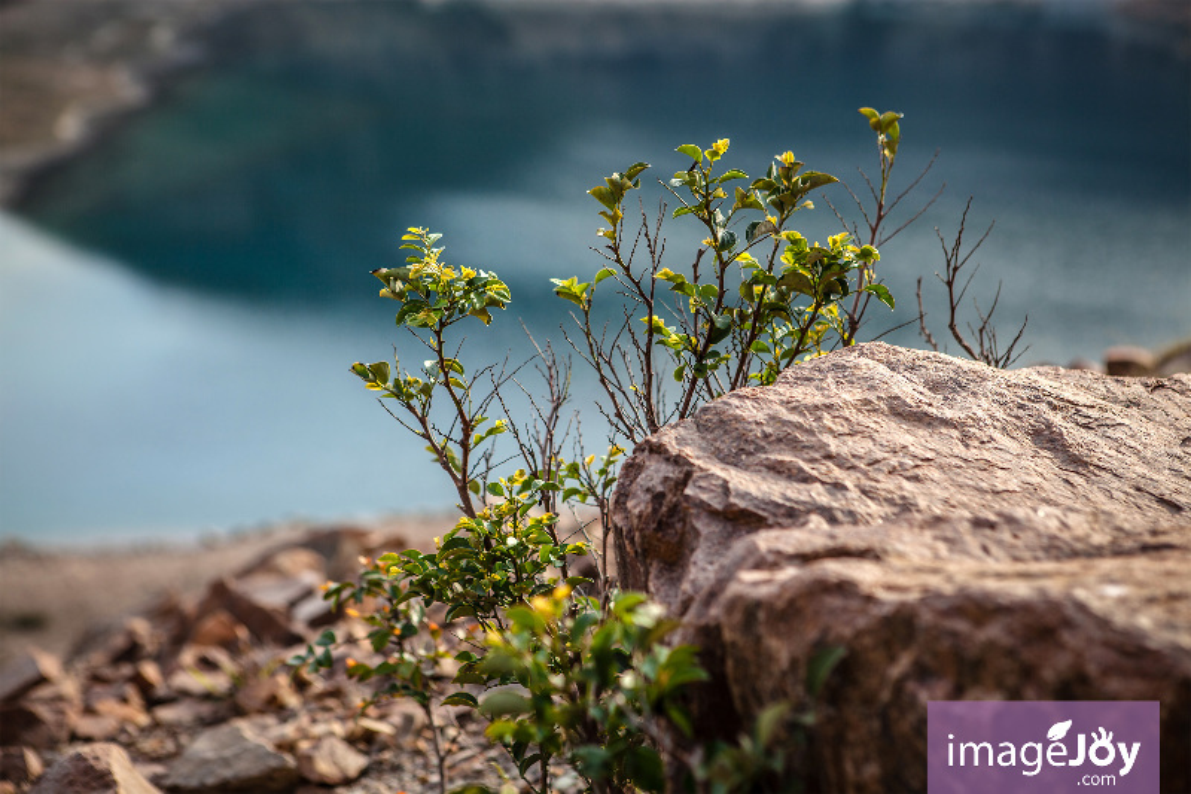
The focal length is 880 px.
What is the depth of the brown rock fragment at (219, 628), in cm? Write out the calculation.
Edge pixels: (192, 627), (250, 637)
Real span ≈ 26.4 cm
Span in the image = √((250 - 192)² + (637 - 627)²) = 59 px
Distance from the camera = focal length × real span / span in the image = 880 × 26.4 / 59 = 393.8 cm
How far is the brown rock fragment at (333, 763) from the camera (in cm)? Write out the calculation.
Edge pixels: (297, 760), (369, 760)
Real span ≈ 22.3 cm
Span in the image = 369 - 297 = 72 px
Distance from the camera = focal length × real span / span in the image = 880 × 22.3 / 72 = 272.6 cm
